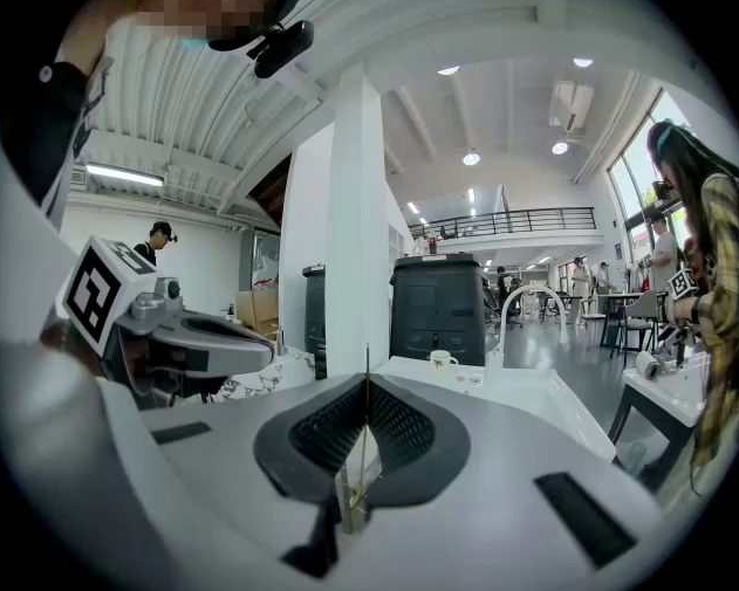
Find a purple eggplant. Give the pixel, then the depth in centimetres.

I can't spot any purple eggplant.

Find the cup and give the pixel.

column 440, row 362

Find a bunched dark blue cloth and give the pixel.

I don't see the bunched dark blue cloth anywhere in the frame.

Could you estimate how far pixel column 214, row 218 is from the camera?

250 centimeters or so.

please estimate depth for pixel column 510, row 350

It's about 234 centimeters away.

